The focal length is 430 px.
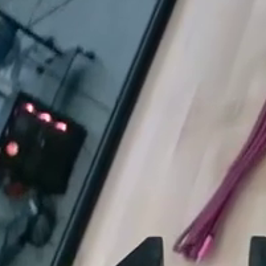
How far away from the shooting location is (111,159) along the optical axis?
53.9 cm

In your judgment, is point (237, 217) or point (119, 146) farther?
point (119, 146)

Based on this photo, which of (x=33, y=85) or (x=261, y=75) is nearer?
(x=261, y=75)

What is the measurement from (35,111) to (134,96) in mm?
2093

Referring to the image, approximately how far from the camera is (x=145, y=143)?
502 millimetres

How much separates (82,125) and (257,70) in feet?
7.955

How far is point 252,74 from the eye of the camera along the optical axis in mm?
408

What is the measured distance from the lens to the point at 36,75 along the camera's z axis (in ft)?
12.047

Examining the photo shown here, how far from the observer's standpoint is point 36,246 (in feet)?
8.261

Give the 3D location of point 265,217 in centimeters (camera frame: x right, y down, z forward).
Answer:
(10.1, 6.4, 31.6)

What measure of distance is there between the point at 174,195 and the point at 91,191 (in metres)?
0.139

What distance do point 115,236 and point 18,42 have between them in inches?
132.26

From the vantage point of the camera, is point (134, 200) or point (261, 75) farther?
point (134, 200)

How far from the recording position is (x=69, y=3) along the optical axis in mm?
4321

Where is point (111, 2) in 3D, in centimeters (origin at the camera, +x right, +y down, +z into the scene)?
(-15.6, -100.1, 344.3)

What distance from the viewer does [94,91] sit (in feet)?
9.540

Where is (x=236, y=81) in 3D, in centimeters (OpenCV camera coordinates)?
(10.2, -5.0, 42.1)

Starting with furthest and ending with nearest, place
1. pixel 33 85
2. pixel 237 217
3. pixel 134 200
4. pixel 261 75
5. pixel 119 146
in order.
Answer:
pixel 33 85, pixel 119 146, pixel 134 200, pixel 261 75, pixel 237 217

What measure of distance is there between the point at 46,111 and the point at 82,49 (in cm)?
87.9

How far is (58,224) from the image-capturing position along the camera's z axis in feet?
7.973

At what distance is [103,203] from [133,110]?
127 mm

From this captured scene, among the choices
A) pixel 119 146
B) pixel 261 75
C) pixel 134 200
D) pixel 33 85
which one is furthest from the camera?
pixel 33 85

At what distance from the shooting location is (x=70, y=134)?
2.660 metres
